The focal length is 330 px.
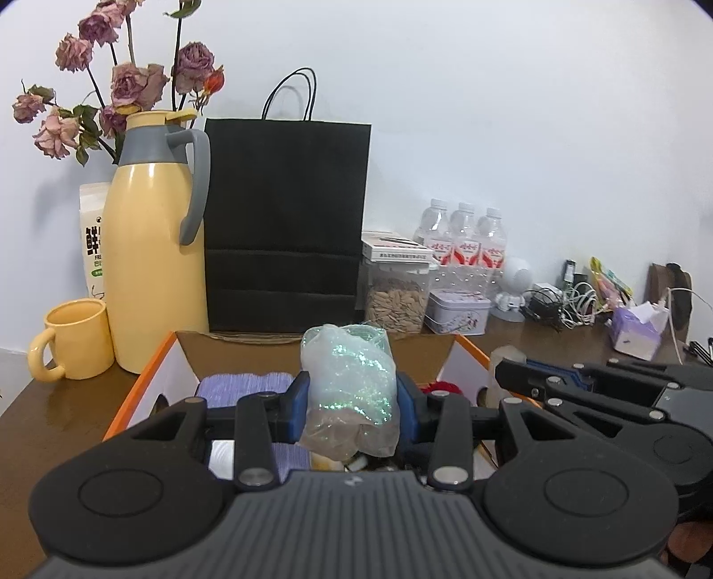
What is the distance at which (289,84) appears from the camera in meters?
0.494

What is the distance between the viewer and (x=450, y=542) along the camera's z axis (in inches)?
1.63

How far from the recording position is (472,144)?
1.934ft

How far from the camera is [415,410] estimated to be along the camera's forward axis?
4.17 inches

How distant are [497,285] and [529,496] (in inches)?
26.25

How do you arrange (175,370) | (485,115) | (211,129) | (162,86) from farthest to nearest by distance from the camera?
1. (485,115)
2. (211,129)
3. (162,86)
4. (175,370)

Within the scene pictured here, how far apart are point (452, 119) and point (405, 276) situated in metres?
0.341

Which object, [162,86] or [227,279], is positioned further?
[227,279]

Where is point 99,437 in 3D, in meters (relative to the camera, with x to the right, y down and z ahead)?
(-0.246, 0.134, 0.229)

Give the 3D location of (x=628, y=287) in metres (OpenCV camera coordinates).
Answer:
(0.799, -0.030, 0.730)

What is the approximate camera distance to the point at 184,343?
1.044 ft

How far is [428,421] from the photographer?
0.322 feet

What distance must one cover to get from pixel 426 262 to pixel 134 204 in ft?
1.299

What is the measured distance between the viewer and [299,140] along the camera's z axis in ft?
1.442

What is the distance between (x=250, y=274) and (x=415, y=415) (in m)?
0.424

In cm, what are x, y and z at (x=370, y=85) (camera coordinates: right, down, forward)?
(2.9, -38.8, 52.1)

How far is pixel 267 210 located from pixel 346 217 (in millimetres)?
117

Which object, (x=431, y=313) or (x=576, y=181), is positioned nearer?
(x=431, y=313)

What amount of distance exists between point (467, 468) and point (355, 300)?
0.460 m

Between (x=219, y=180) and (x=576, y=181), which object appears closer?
(x=219, y=180)

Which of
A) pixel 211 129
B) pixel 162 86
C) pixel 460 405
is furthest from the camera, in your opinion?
pixel 211 129

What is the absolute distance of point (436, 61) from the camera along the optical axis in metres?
0.520

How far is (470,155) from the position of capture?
0.597 meters
